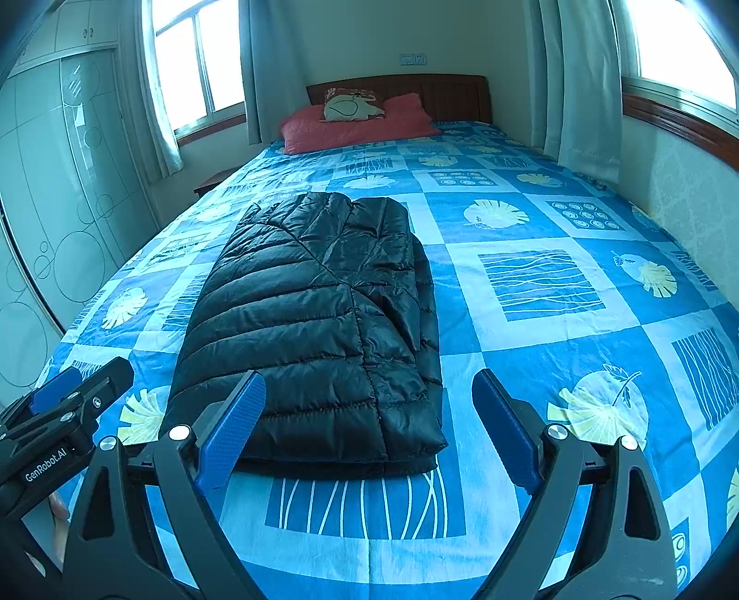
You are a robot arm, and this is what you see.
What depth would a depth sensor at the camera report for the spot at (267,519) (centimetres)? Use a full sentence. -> Seen from the camera, the spot at (267,519) lies at a depth of 16.4 centimeters.
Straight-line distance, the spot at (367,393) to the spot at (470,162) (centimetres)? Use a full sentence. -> The straight-line distance between the spot at (367,393) and the spot at (470,162) is 89.3 centimeters.
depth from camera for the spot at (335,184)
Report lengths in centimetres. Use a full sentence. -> The camera is separated from the spot at (335,184) by 75.8 centimeters.
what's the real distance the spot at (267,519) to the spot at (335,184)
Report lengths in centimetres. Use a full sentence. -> The segment joining the spot at (267,519) and the spot at (335,184) has a length of 77.6 centimeters.
